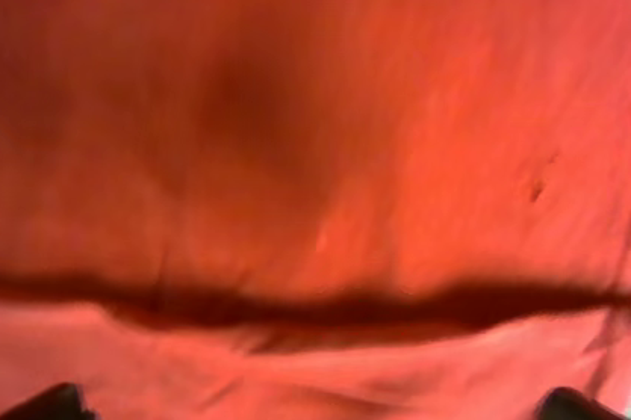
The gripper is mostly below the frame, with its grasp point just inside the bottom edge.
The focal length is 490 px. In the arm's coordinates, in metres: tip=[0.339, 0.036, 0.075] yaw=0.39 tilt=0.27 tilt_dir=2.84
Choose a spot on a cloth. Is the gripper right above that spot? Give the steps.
Cloth: at (271, 195)
Spot straight below the gripper: (360, 273)
Gap right in the image ≈ -0.032 m
Gap up in the image ≈ 0.026 m
Image right, in the arm's axes = (cos(yaw), sin(yaw)) = (cos(0.39), sin(0.39)) = (0.925, 0.380)
Image up, in the arm's axes = (-sin(yaw), cos(yaw)) = (-0.380, 0.925)
Move = gap right × image right + gap up × image up = -0.032 × (0.925, 0.380) + 0.026 × (-0.380, 0.925) = (-0.039, 0.012) m
Target = tip + move = (0.339, 0.036) + (-0.039, 0.012) = (0.300, 0.048) m
Length of the move = √((-0.039)² + 0.012²) = 0.041 m
Lined up (within 0.02 m)? 0.041 ≥ 0.02, so no
